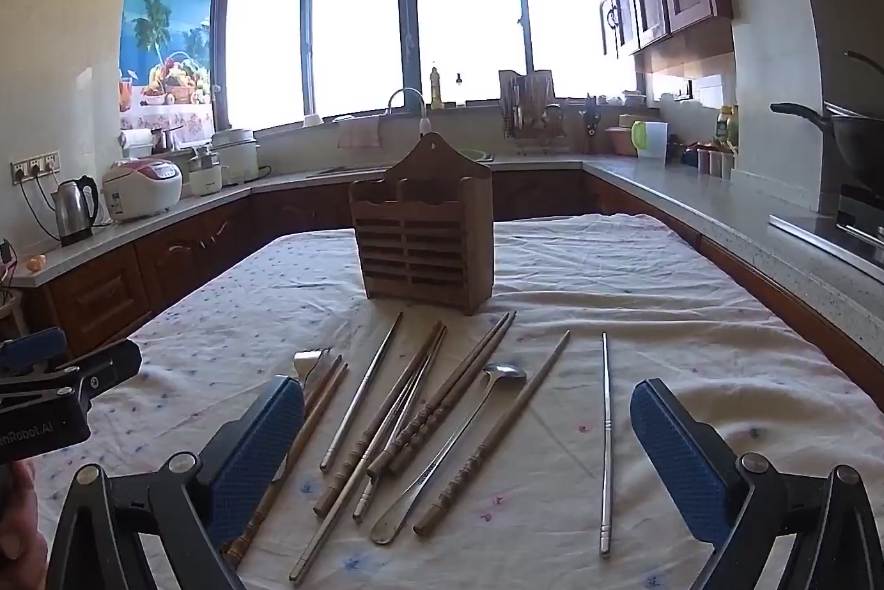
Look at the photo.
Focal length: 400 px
| closer: the wooden holder at <422, 223> or the spoon at <390, 523> | The spoon. |
| the wooden holder at <422, 223> measured width | 15 centimetres. |
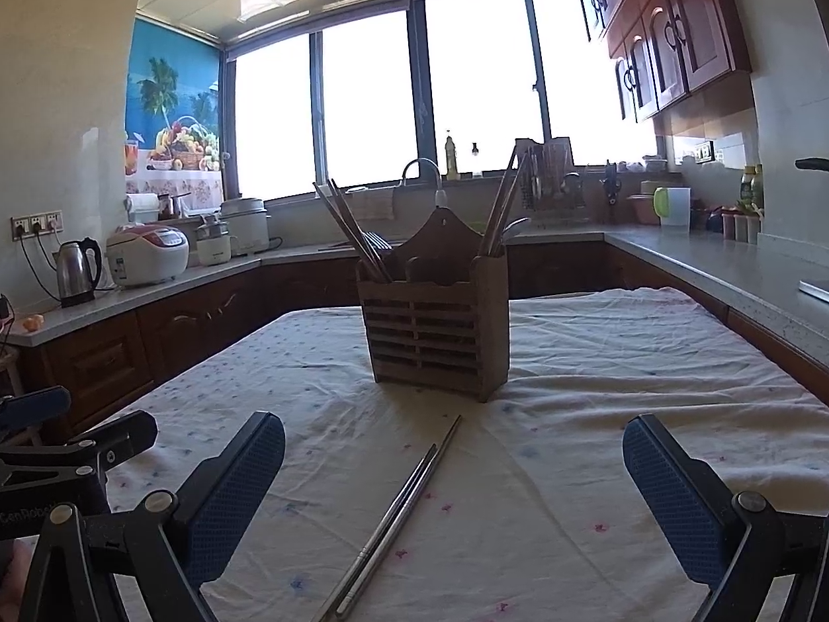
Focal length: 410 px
| closer: the rice cooker at <143, 253> or the slatted wooden utensil holder | The slatted wooden utensil holder. |
| the slatted wooden utensil holder measured width | 15 centimetres. |
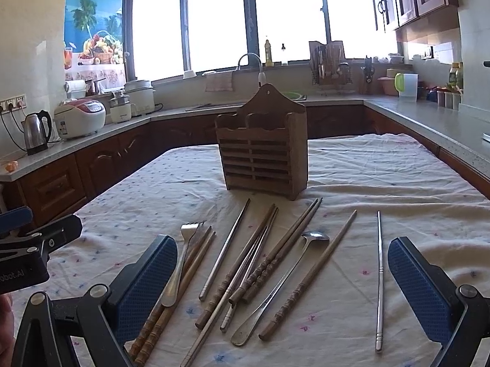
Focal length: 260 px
| closer: the spoon at <239, 337> or the wooden utensil holder | The spoon. |
| the wooden utensil holder measured width | 15 centimetres. |
